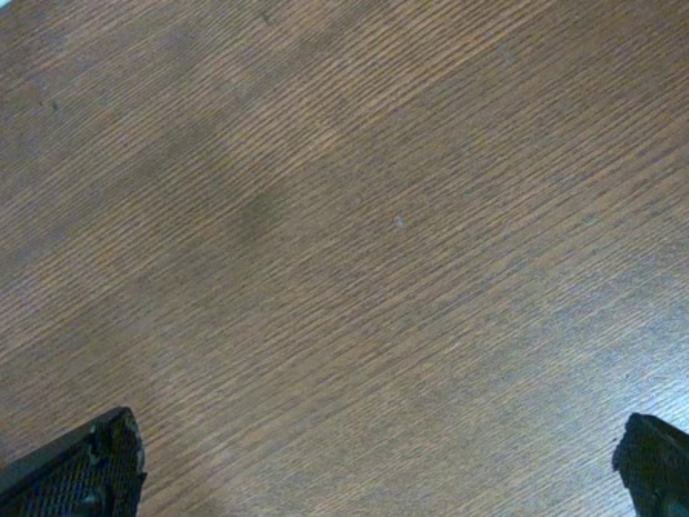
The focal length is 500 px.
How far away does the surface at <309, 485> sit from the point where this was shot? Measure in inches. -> 8.9in
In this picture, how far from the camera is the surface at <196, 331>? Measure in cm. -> 23.6cm
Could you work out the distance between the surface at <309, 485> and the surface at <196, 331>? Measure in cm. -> 8.7cm
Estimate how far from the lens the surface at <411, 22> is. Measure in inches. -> 8.9in
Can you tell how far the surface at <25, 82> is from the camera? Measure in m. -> 0.252m
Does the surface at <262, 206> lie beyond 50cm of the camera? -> no
